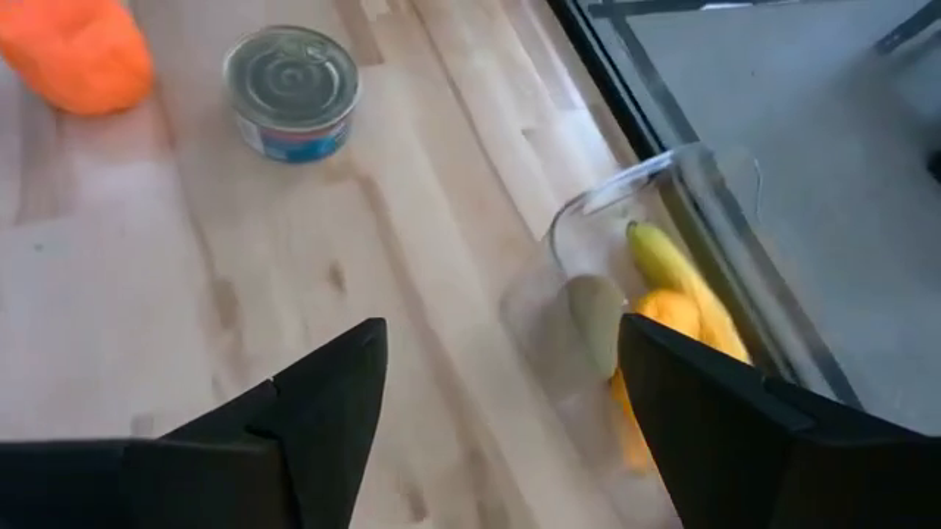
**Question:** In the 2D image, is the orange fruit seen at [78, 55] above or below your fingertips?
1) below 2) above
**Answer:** 2

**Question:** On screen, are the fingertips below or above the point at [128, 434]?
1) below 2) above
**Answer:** 2

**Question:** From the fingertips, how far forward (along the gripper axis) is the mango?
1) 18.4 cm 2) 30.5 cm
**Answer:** 1

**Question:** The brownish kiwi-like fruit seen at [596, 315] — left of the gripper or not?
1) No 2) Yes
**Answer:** 1

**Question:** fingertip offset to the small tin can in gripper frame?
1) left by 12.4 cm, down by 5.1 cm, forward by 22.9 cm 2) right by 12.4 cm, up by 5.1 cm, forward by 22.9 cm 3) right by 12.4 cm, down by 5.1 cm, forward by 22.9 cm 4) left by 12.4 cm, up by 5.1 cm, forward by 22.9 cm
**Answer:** 4

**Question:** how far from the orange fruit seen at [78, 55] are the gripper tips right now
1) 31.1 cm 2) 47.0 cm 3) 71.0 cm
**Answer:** 1

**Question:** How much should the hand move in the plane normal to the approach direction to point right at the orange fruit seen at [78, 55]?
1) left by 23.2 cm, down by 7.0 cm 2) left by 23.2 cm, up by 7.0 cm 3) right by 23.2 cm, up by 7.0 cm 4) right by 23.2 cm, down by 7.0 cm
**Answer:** 2

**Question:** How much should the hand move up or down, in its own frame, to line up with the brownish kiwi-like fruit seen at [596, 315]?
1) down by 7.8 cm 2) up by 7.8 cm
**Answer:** 1

